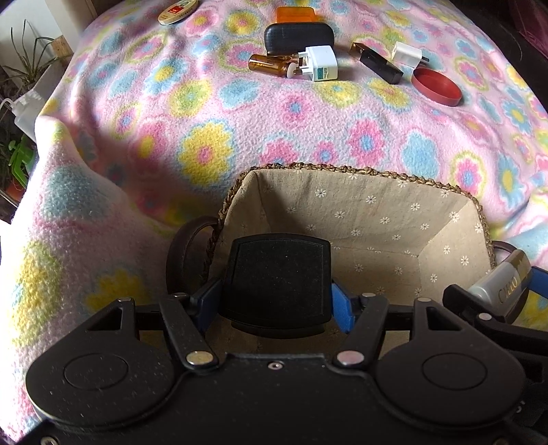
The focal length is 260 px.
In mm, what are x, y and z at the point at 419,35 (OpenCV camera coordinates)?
(245, -322, 296)

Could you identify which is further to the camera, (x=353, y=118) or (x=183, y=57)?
(x=183, y=57)

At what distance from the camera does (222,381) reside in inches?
2.04

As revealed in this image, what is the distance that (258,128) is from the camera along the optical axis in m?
0.221

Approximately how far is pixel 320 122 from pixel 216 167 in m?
0.105

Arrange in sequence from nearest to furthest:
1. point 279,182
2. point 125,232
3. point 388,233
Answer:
1. point 125,232
2. point 279,182
3. point 388,233

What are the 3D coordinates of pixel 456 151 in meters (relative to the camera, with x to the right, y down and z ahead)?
(0.190, -0.076, 0.214)

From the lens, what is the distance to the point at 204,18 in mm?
289

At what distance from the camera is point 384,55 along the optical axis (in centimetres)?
28.8

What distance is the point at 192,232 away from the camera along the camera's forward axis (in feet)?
0.520

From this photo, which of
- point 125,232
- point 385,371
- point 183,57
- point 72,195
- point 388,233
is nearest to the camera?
point 385,371

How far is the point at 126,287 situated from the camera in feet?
0.373

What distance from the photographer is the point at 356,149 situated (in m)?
0.222

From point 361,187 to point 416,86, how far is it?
187mm

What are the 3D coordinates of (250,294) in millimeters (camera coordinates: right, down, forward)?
(-14, 39, 135)

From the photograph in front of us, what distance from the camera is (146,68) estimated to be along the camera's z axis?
0.874ft

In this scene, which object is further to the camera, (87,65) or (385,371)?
(87,65)

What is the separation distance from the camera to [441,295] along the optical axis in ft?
0.691

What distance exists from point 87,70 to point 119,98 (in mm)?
119

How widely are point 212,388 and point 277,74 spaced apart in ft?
0.927

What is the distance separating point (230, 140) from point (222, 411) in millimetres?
214

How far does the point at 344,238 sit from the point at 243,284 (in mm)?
150

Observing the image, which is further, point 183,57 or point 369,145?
point 183,57
